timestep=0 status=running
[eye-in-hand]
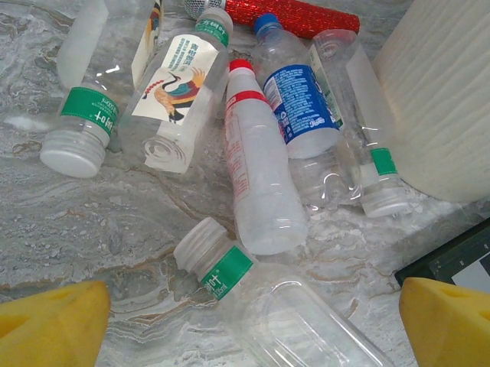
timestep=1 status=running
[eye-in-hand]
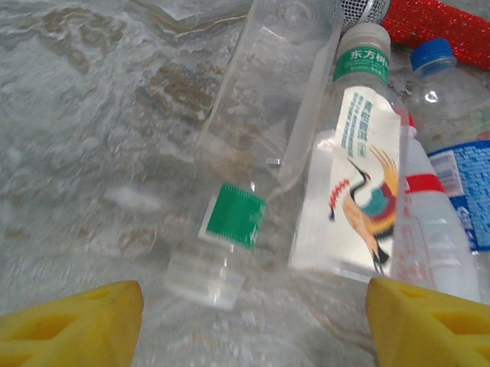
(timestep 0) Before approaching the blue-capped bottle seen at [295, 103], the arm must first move 1.6 in right and 0.7 in up.
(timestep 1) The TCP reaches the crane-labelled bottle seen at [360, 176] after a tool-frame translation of 2.4 in right, 0.1 in up and 3.5 in forward.
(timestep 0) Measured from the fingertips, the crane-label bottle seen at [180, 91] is 7.4 in away.
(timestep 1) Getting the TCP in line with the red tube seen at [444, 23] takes 6.6 in right and 3.4 in up.
